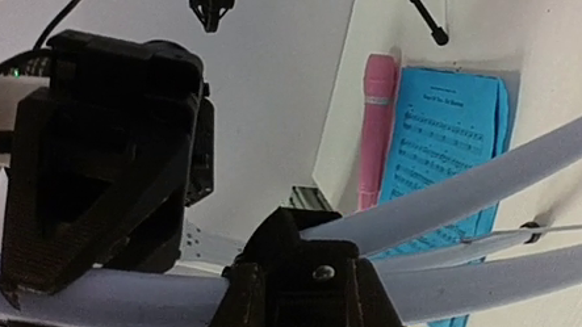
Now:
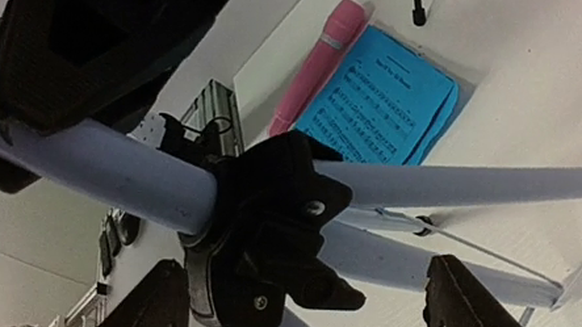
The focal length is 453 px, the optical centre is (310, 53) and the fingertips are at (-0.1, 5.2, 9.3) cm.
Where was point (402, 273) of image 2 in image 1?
[475, 296]
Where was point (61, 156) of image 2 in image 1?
[76, 308]
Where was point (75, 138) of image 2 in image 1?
[86, 288]
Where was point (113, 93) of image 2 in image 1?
[110, 239]
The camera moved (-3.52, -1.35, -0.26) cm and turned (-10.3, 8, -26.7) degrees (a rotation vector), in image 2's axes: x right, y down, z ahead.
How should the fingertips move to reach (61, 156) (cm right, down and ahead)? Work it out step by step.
In image 1: (76, 308)
Lens distortion: too large to triangulate
Depth ≈ 9.1 cm
Right of the camera ≈ -5.7 cm
Down from the camera ≈ 2.4 cm
From the fingertips = (right, down, depth) - fingertips = (-5.7, 2.4, 9.1) - (-0.1, 5.2, 9.3) = (-5.6, -2.8, -0.2) cm
Would the fingertips close on that exact spot? no
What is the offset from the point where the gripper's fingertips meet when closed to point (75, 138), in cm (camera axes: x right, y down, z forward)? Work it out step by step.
In image 1: (86, 288)
Lens distortion: too large to triangulate
Depth ≈ 9.5 cm
Right of the camera ≈ -5.5 cm
Down from the camera ≈ 2.0 cm
From the fingertips = (right, down, depth) - fingertips = (-5.5, 2.0, 9.5) - (-0.1, 5.2, 9.3) = (-5.4, -3.2, 0.2) cm
Would the fingertips close on that exact spot? no
